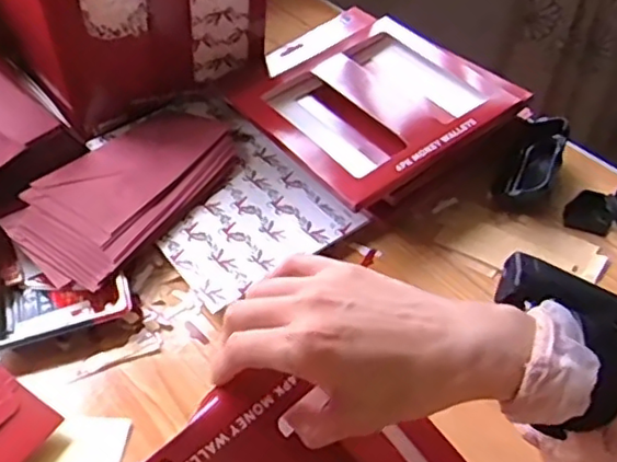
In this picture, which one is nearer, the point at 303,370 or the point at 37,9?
the point at 303,370

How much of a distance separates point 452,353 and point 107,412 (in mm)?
278

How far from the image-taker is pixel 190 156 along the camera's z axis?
2.100ft

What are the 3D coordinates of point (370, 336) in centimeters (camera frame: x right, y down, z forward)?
(3.1, 5.2, 33.4)

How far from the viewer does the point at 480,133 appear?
0.60 metres

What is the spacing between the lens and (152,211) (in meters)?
0.59

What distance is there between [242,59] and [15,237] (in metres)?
0.29

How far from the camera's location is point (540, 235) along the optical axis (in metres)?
0.59

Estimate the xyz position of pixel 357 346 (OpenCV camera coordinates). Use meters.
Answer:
(0.024, 0.056, 0.332)

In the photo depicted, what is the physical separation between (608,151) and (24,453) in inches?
73.38

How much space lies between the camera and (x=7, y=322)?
54.8 cm

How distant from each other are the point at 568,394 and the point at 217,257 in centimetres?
32.2

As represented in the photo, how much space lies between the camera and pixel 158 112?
700 millimetres

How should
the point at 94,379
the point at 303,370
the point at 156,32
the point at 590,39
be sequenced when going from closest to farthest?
the point at 303,370 → the point at 94,379 → the point at 156,32 → the point at 590,39

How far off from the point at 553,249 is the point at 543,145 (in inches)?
5.29

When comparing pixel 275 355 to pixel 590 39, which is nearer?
pixel 275 355

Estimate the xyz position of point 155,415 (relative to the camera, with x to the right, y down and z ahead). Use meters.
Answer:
(-0.111, 0.133, 0.491)

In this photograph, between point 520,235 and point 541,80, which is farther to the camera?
point 541,80

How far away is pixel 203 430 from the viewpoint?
14.60 inches

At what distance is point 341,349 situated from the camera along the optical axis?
13.00 inches

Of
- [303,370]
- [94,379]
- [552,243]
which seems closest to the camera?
[303,370]

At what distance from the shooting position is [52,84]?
70.7 cm

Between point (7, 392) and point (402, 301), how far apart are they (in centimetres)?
29.9
